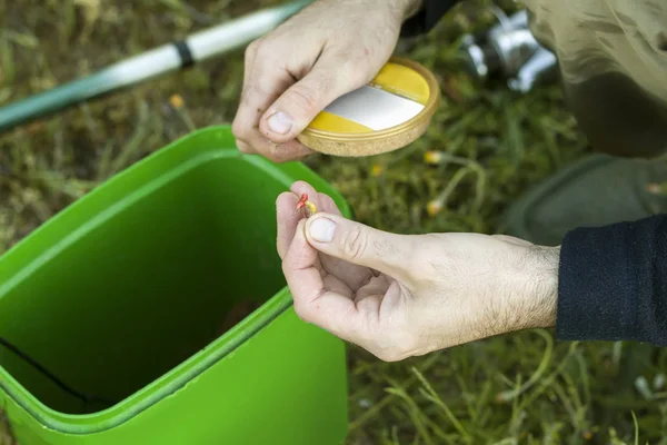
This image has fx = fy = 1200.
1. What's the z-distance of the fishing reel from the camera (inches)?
38.4
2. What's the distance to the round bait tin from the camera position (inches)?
26.6
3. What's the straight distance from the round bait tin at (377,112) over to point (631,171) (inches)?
12.8
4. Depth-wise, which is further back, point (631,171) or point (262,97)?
point (631,171)
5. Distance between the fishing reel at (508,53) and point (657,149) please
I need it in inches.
9.2
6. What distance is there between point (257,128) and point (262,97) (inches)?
0.8
